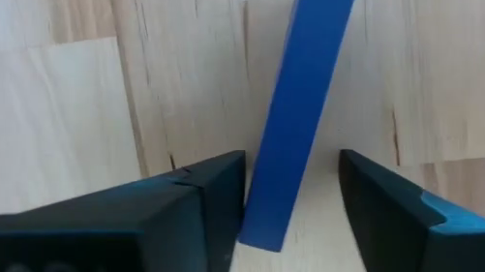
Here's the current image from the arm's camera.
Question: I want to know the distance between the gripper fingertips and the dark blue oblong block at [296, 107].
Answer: The distance separating the dark blue oblong block at [296, 107] from the fingertips is 3.1 cm.

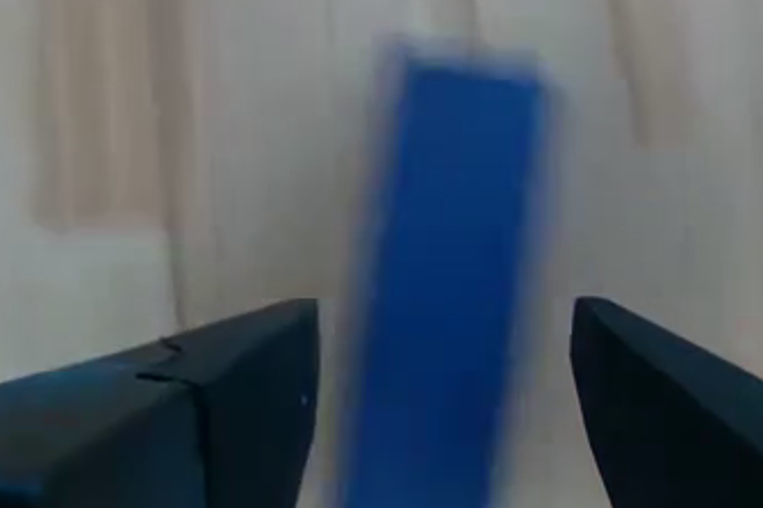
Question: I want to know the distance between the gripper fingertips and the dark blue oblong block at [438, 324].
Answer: The distance separating the dark blue oblong block at [438, 324] from the fingertips is 0.9 cm.

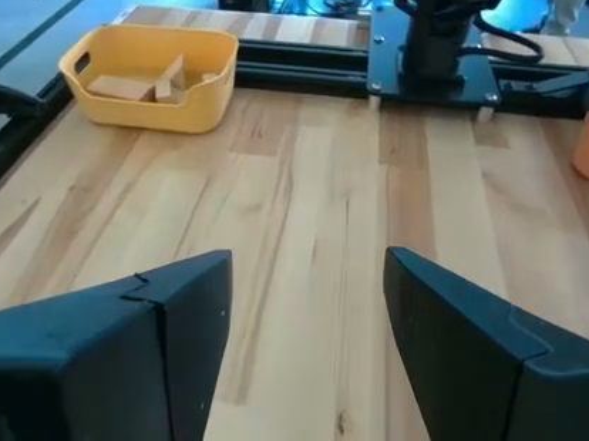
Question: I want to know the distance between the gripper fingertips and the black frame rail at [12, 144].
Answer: The distance separating the black frame rail at [12, 144] from the fingertips is 38.1 cm.

